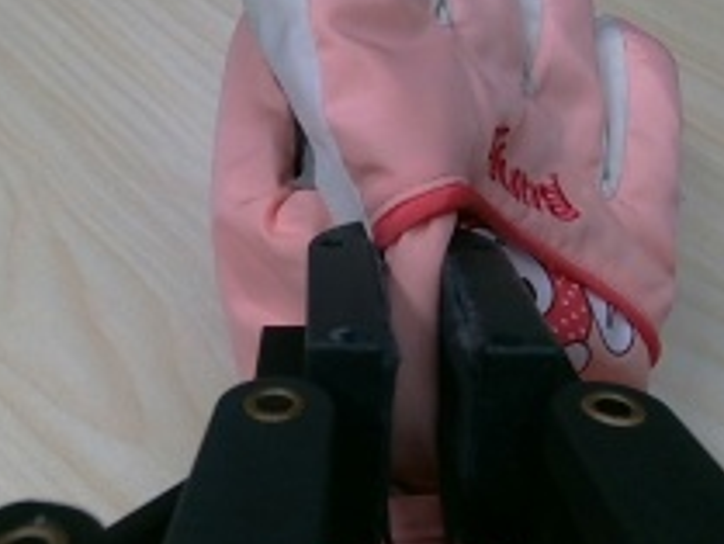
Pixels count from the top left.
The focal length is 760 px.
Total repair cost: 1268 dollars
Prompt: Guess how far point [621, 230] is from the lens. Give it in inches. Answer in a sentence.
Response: It's 5 inches away.

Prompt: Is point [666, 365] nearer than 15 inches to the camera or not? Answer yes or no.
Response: Yes.

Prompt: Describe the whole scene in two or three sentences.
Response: A pink glove with pale grey parts, red trim, red lettering and a cartoon print lies on a light wood-grain surface. The black jaws of a gripper reach in from the bottom of the view, with a fold of the glove's fabric between them.

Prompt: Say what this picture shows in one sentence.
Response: A black gripper has its two jaws around part of a pink glove with red trim on a light wood-grain surface.

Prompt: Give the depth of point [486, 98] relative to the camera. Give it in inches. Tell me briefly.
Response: Looks like 4 inches.

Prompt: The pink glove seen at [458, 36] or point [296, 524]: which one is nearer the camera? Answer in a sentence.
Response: It's point [296, 524].

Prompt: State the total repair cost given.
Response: The total repair cost is 1268 dollars.

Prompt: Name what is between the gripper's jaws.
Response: Pink glove fabric

